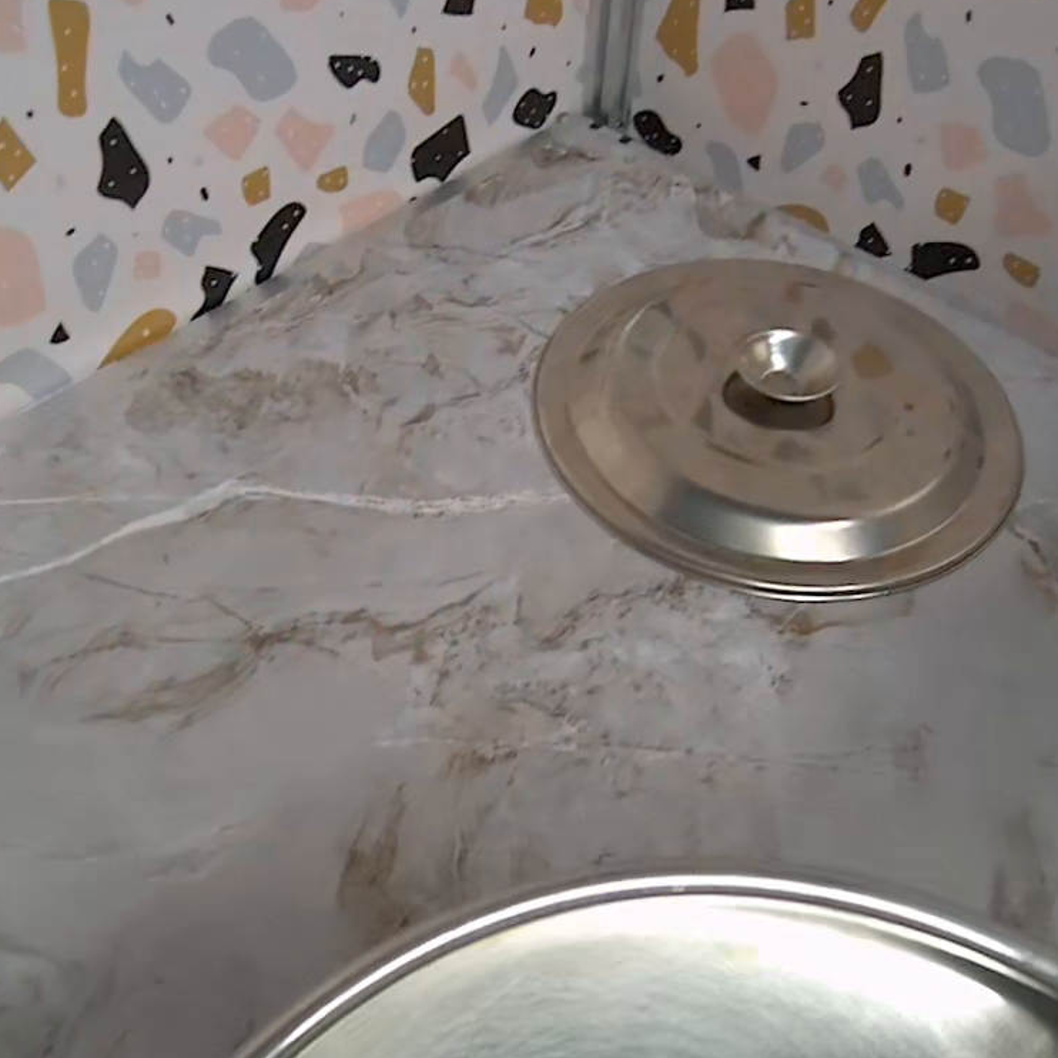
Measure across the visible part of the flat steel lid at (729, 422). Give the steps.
Actual size ≈ 26.1 cm
Endpoints: (531, 392), (1022, 468)
Apparent size = √((1022 - 531)² + (468 - 392)²) = 497 px
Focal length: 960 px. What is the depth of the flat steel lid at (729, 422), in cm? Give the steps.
Distance = focal length × actual size / apparent size = 960 × 26.1 / 497 = 50.4 cm
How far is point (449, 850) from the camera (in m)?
0.38
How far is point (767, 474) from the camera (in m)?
0.48
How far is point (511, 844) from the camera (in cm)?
38.5
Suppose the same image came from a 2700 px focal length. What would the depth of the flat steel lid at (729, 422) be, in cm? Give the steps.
Distance = focal length × actual size / apparent size = 2700 × 26.1 / 497 = 141.8 cm
